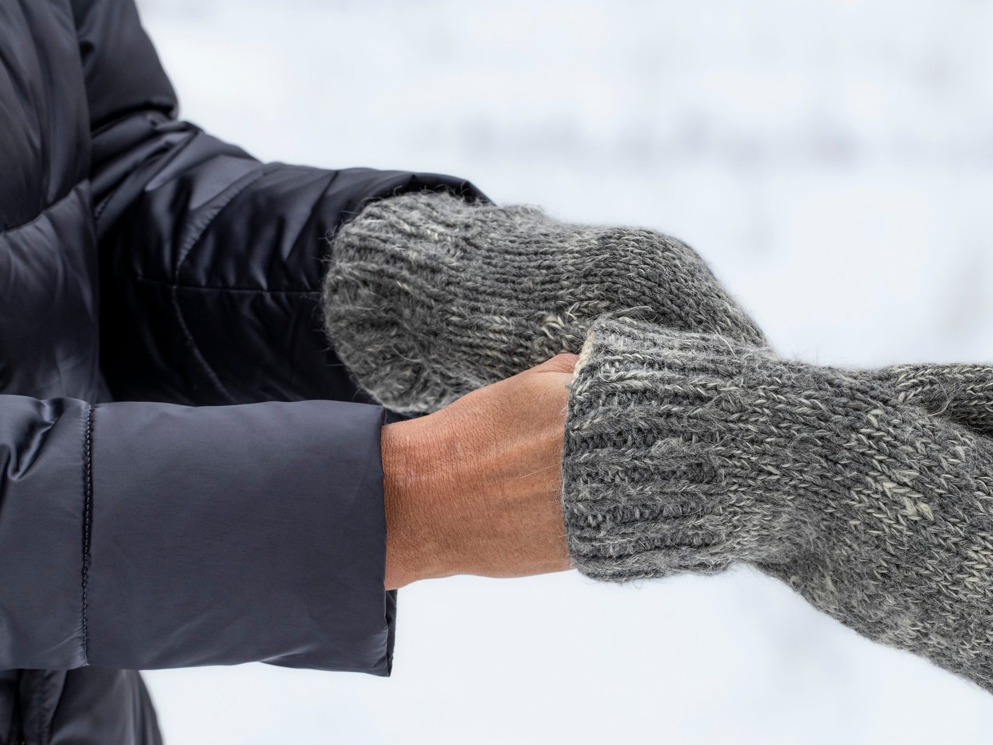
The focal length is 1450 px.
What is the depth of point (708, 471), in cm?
64.6
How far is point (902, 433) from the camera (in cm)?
64.1
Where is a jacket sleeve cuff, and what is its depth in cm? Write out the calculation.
Pixel: (238, 537)
Edges: (90, 524), (384, 547)
Apparent size = √((384 - 90)² + (547 - 524)²) = 295 px
Real size ≈ 12.0 cm
Depth = focal length · real size / apparent size = 1450 · 12.0 / 295 = 59.0 cm
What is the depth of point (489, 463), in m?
0.643
